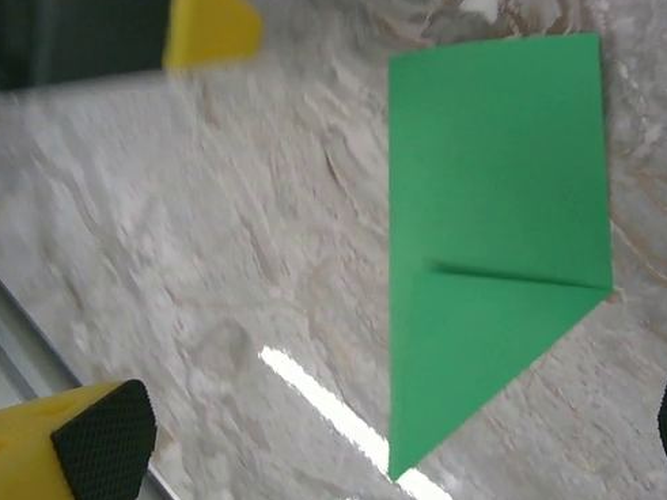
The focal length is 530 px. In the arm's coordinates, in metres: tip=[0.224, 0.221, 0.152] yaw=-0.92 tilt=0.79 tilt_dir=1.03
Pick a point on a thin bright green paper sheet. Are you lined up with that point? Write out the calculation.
Thin bright green paper sheet: at (500, 231)
Going straight down, the gripper lands at: (526, 373)
Offset right in the image ≈ -0.005 m
Offset up in the image ≈ 0.059 m
Image right, in the arm's axes = (cos(yaw), sin(yaw)) = (cos(-0.92), sin(-0.92)) = (0.606, -0.796)
Image up, in the arm's axes = (-sin(yaw), cos(yaw)) = (0.796, 0.606)
Move = offset right × image right + offset up × image up = -0.005 × (0.606, -0.796) + 0.059 × (0.796, 0.606) = (0.044, 0.040) m
Goal = tip + move = (0.224, 0.221) + (0.044, 0.040) = (0.268, 0.261) m
Length of the move = √(0.044² + 0.040²) = 0.059 m
Lined up (within 0.02 m)? 0.059 ≥ 0.02, so no
